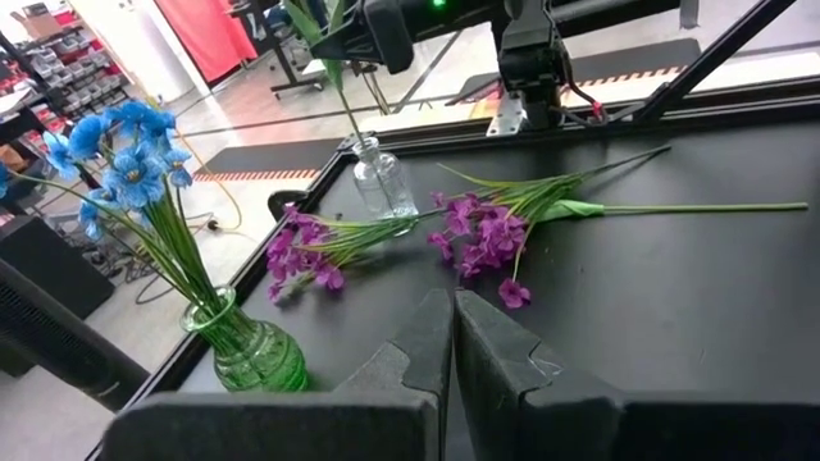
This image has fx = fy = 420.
How much more must the gripper move forward for its fingers to be level with the green vase, in millimeters? -> ~218 millimeters
The green vase, relative to the gripper: left side or right side? -> left
on the wrist cam picture how far up or down is the green vase from where the fingers aim
(Unit: millimeters) -> down by 173 millimeters
